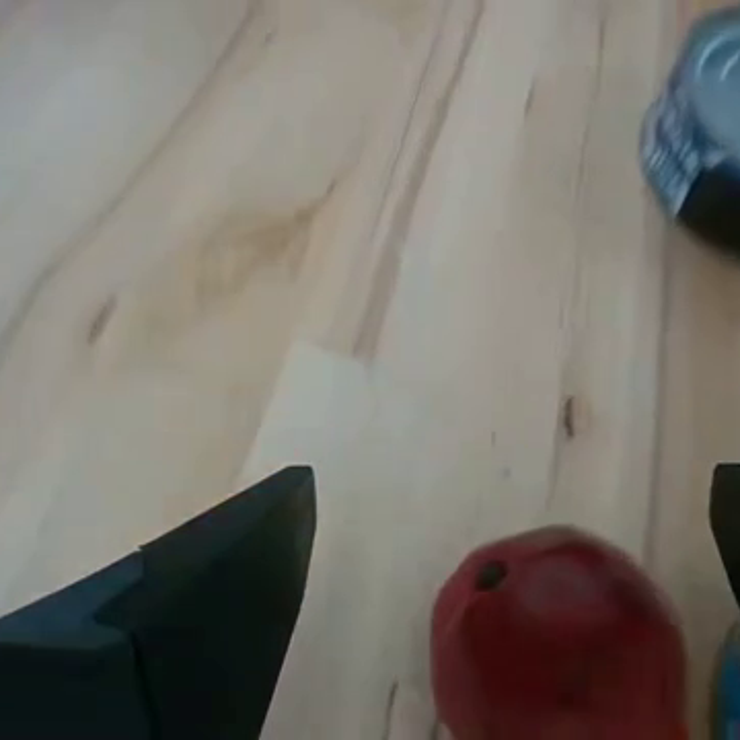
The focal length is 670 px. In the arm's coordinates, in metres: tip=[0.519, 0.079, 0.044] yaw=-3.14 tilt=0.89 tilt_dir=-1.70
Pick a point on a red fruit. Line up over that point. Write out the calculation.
Red fruit: at (560, 625)
Going straight down, the gripper lands at: (473, 567)
Offset right in the picture ~ 0.006 m
Offset up in the picture ~ -0.019 m
Picture right, in the arm's axes = (cos(yaw), sin(yaw)) = (cos(-3.14), sin(-3.14)) = (-1.000, -0.002)
Picture up, in the arm's axes = (-sin(yaw), cos(yaw)) = (0.002, -1.000)
Move = offset right * picture right + offset up * picture up = 0.006 * (-1.000, -0.002) + (-0.019) * (0.002, -1.000) = (-0.006, 0.019) m
New position = tip + move = (0.519, 0.079) + (-0.006, 0.019) = (0.513, 0.098) m
Length of the move = sqrt((-0.006)**2 + 0.019**2) = 0.01992 m
Lined up already (within 0.02 m)? 0.01992 < 0.02, so yes
